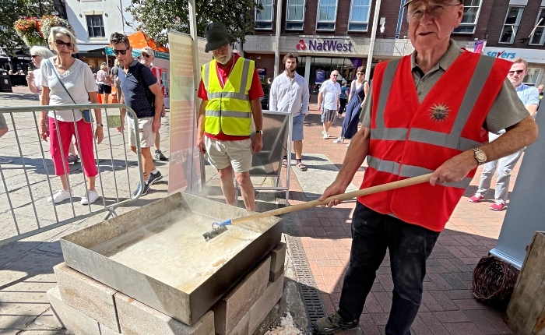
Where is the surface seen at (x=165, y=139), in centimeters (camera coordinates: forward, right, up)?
(795, -306, 79)

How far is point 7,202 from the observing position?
3.68 metres

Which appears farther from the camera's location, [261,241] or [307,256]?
[307,256]

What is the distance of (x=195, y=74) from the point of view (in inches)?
146

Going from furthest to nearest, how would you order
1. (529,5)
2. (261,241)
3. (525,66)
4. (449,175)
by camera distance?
(529,5), (525,66), (261,241), (449,175)

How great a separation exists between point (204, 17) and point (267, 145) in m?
7.13

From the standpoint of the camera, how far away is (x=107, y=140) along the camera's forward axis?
292 inches

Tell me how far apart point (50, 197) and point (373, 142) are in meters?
4.31

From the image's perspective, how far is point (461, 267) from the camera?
2.96 meters

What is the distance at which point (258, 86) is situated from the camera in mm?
2957

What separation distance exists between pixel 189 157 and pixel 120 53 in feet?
5.37

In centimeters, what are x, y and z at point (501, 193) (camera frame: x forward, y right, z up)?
(459, 377, -43)

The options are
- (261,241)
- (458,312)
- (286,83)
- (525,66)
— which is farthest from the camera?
(286,83)

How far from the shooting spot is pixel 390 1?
19.2m

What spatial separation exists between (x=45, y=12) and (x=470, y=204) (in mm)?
27413

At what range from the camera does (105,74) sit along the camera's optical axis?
1157cm

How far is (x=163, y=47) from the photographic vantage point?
38.6ft

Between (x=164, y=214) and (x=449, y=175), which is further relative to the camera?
(x=164, y=214)

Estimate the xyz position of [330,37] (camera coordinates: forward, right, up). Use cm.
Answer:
(2045, 426, 953)

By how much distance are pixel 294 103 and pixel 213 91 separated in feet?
10.0

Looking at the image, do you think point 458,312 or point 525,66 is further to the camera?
point 525,66

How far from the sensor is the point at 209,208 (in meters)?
2.37

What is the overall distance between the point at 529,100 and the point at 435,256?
282cm
